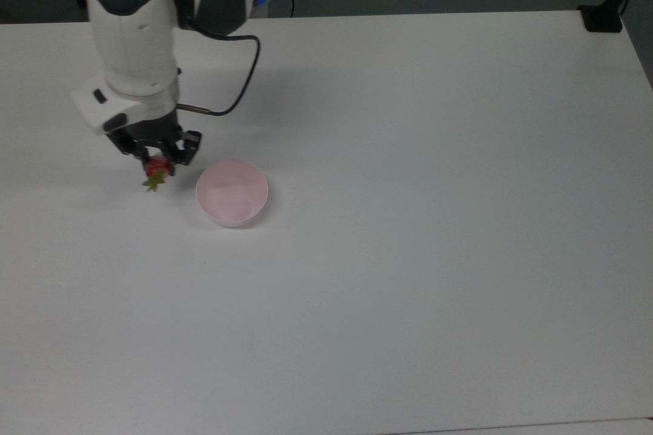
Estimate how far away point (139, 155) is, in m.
0.808
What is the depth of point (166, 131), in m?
0.721
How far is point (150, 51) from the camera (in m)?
0.574
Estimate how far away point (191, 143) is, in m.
0.766
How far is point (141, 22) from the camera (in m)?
0.541
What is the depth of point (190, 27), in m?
0.652
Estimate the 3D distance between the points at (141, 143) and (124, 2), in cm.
26.1
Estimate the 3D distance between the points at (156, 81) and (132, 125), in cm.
10.0
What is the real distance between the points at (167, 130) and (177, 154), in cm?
9.2
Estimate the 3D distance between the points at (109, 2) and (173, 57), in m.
0.115
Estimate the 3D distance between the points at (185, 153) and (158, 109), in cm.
13.0
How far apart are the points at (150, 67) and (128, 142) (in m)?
0.236
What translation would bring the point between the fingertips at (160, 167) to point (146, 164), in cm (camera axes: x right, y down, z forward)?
-1.9, -0.3, -1.4
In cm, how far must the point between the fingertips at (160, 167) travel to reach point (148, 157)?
2.5
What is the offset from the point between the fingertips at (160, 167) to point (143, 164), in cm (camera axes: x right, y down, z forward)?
-2.1, -0.3, -2.3
